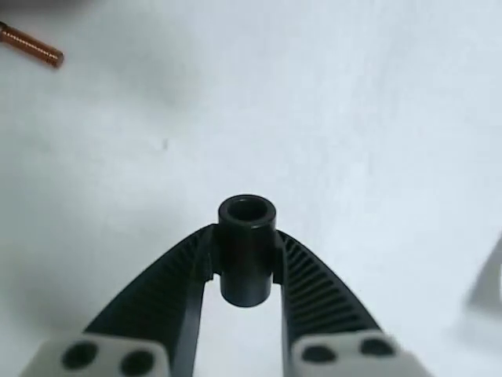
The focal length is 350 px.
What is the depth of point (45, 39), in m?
0.18
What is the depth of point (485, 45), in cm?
18.1
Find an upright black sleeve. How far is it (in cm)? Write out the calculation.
Position in the image: (246, 266)
Opposite edges: (245, 194), (253, 306)
Apparent span = √((253 − 245)² + (306 − 194)²) = 112 px
Physical span ≈ 4.4 cm
Depth = focal length × physical span ÷ apparent span = 350 × 4.4 ÷ 112 = 13.8 cm
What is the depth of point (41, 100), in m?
0.19
